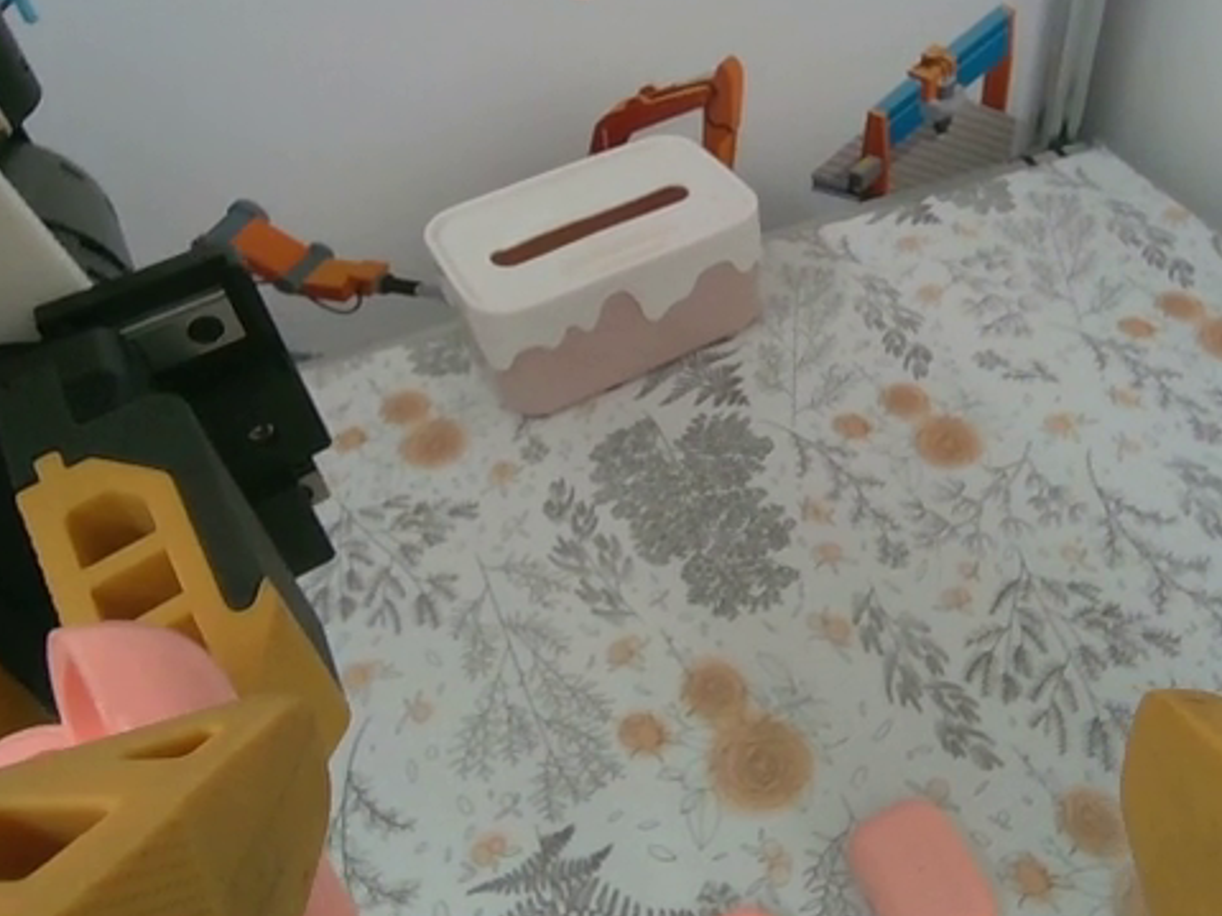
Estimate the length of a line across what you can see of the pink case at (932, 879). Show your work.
True size ~ 4.5 cm
Endpoints: (872, 910), (975, 858)
Size in pixels = sqrt((975 - 872)**2 + (910 - 858)**2) = 115 px
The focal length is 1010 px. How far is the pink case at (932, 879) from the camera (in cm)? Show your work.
Distance from the camera = focal length * true size / size in pixels = 1010 * 4.5 / 115 = 39.5 cm
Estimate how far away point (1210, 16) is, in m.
0.72
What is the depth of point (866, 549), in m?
0.53
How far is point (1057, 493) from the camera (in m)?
0.55
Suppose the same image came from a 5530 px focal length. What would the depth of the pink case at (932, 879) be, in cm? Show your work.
Distance from the camera = focal length * true size / size in pixels = 5530 * 4.5 / 115 = 216.4 cm
